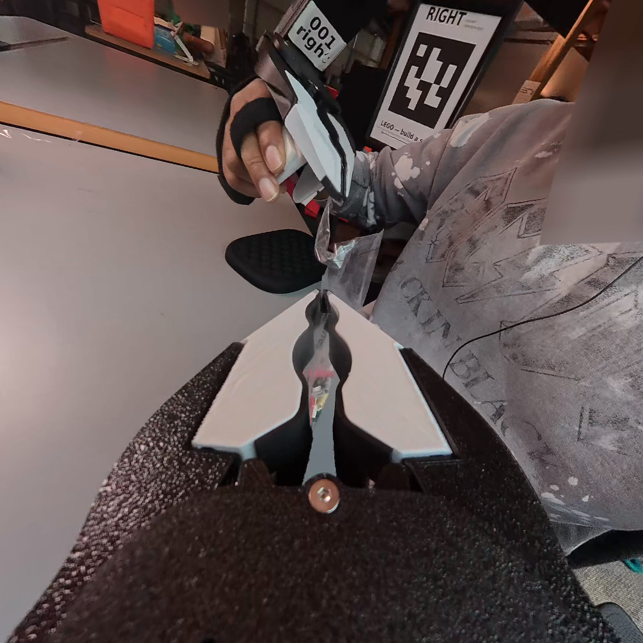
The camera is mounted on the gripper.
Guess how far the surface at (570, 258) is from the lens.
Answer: 22.8cm.
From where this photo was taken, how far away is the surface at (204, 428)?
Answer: 6.8cm.
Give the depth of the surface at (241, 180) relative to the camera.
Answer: 24.1cm.
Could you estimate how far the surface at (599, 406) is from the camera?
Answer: 19.9cm.
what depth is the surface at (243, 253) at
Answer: 38.5cm.
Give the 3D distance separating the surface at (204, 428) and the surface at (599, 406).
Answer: 27.1cm.
